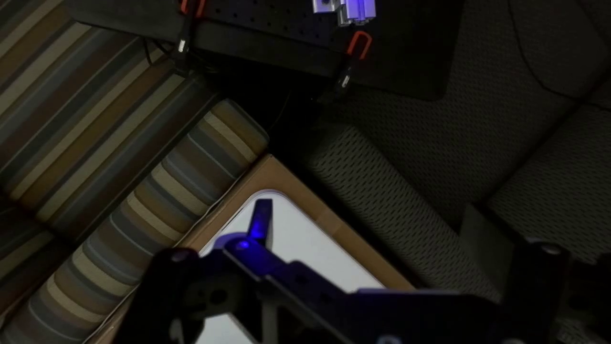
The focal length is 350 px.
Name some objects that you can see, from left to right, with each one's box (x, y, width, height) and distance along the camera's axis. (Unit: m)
- striped sofa: [0, 0, 268, 344]; 0.789 m
- gray couch: [303, 0, 308, 299]; 0.948 m

